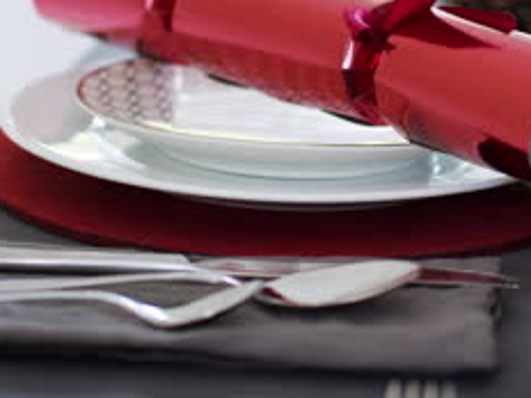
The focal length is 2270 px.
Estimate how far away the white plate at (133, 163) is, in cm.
94.1
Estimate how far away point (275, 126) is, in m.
0.997
